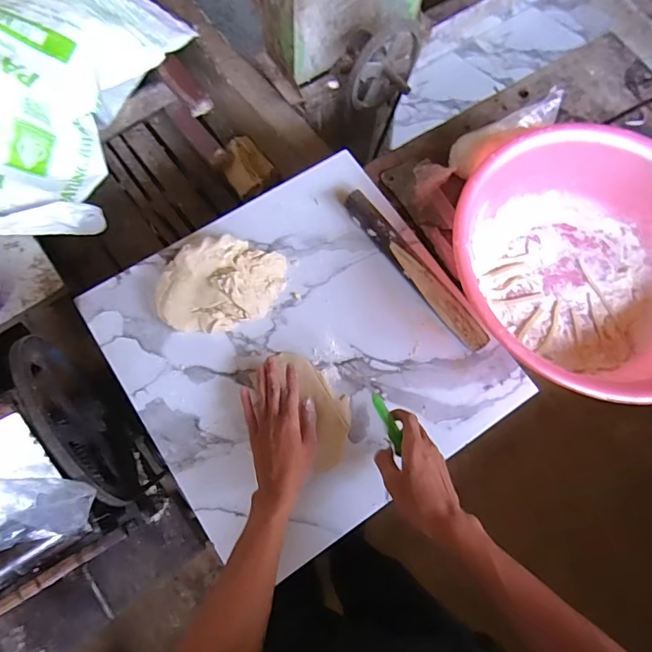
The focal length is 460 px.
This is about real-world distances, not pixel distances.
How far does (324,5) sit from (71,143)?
1.853ft

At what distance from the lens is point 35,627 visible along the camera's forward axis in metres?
0.71

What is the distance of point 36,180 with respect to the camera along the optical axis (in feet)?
3.02

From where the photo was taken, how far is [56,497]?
1.741 feet

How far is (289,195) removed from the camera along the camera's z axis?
76.2 centimetres

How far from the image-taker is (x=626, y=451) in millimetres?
1708

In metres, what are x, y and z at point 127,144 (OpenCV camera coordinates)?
(-0.525, -0.475, 1.242)

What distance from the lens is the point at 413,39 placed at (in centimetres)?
103.7

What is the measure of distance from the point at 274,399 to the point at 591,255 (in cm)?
57.7

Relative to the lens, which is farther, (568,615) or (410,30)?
(410,30)

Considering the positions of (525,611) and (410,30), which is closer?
(525,611)

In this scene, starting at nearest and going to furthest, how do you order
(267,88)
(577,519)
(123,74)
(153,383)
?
1. (153,383)
2. (123,74)
3. (267,88)
4. (577,519)

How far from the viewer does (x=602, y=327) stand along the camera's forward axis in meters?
0.72

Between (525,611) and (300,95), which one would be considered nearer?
(525,611)

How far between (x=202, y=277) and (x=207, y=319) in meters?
0.06

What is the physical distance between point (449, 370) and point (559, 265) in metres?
0.27

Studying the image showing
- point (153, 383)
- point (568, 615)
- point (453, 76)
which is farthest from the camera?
point (453, 76)

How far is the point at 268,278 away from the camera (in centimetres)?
69.2

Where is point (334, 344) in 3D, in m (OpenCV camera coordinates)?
(0.013, 0.030, 0.680)

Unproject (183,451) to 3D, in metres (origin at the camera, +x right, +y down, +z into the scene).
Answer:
(-0.194, 0.174, 0.620)

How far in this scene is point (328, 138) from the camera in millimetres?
1166

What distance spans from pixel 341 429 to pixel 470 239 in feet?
1.09

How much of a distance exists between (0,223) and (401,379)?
799mm
